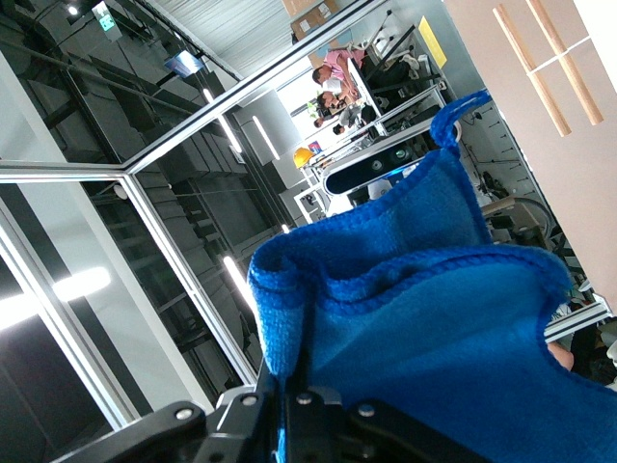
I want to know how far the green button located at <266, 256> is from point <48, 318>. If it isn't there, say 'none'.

none

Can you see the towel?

Yes

